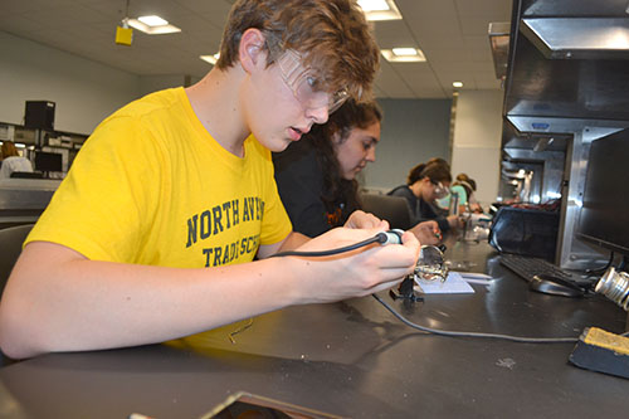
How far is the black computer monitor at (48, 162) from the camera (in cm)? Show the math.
Edge pixels: (34, 161), (62, 161)
Actual size ≈ 33.6 cm
Apparent size = 62 - 34 = 28 px
Focal length ≈ 460 px
Depth = focal length × actual size / apparent size = 460 × 33.6 / 28 = 552.0 cm
